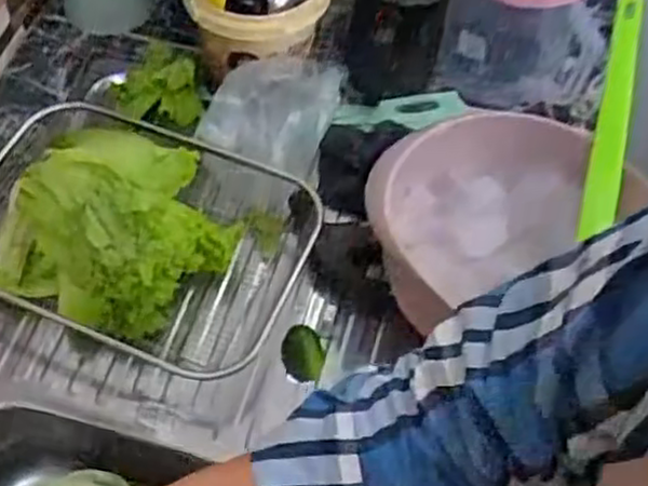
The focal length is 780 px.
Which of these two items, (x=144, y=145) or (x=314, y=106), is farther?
(x=314, y=106)

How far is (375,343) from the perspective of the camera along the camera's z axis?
667 mm

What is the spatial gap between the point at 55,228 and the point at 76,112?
161 mm

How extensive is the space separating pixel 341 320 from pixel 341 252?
59 millimetres

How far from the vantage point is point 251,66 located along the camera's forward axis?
70.7 cm

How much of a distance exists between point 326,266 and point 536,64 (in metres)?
0.331

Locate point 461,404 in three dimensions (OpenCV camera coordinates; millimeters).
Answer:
(70, 84, 419)

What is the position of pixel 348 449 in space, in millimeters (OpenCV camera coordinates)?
(13, 113, 428)

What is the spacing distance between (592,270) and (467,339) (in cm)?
8.0

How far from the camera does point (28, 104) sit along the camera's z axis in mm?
792

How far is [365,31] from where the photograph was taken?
0.862 meters

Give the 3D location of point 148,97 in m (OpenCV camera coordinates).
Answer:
(-0.176, -0.145, 0.777)

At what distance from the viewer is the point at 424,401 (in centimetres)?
42.7

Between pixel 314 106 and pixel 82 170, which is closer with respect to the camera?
pixel 82 170

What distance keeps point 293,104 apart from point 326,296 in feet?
0.572

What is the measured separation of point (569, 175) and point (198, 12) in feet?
1.135

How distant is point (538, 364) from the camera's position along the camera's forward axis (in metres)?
0.386

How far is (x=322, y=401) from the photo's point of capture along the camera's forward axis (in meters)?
0.450

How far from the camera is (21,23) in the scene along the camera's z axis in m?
0.789

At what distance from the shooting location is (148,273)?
1.949 feet
